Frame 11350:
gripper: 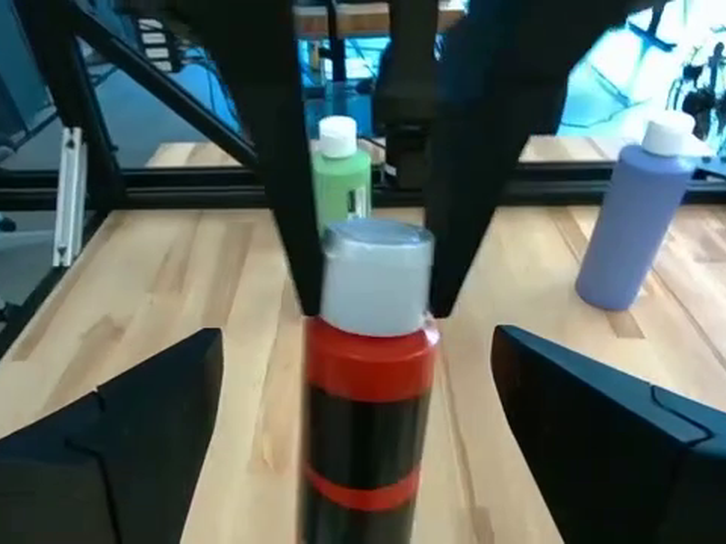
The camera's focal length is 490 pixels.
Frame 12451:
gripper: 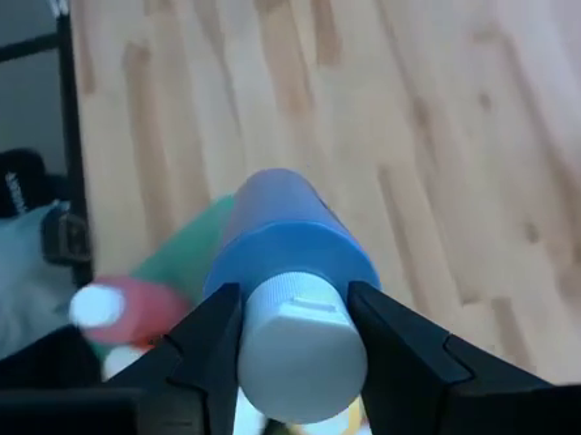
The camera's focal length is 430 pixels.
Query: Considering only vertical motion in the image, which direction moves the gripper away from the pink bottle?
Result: Up.
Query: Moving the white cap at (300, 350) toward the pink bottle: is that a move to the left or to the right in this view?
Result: Left.
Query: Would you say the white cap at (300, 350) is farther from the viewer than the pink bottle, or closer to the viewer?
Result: Closer.
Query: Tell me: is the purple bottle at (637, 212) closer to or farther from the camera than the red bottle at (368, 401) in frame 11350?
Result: Farther.
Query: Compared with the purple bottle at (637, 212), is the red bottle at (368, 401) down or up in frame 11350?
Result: Down.
